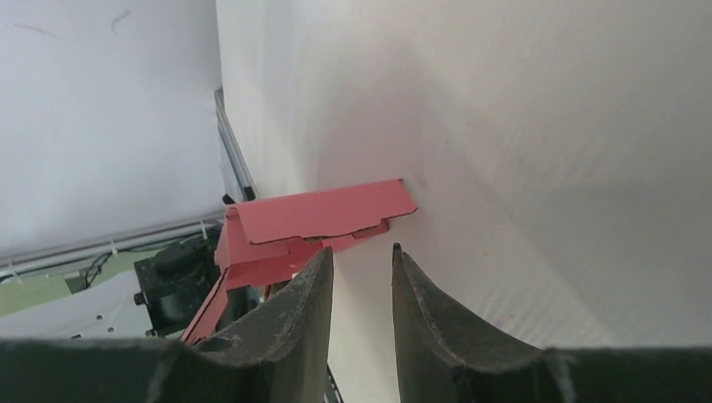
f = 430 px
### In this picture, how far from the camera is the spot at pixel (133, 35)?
0.590m

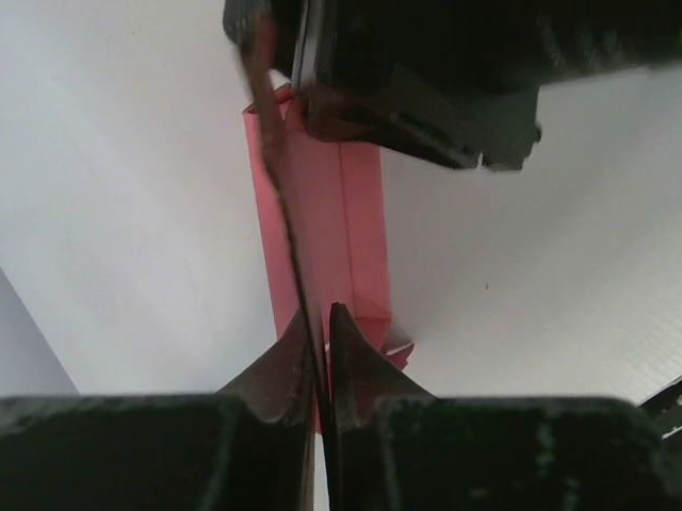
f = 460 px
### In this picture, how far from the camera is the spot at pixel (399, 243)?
0.257m

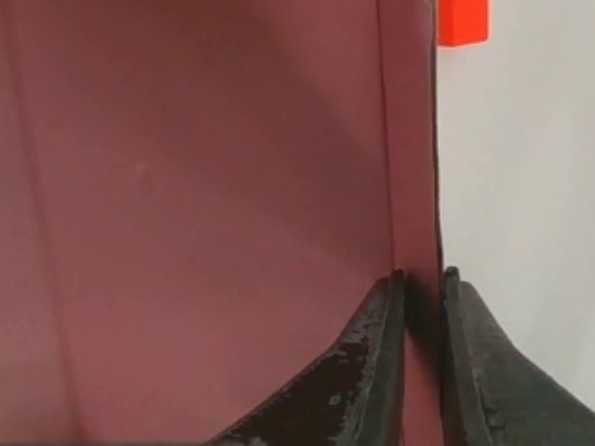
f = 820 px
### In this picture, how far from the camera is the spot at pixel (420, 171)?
0.143m

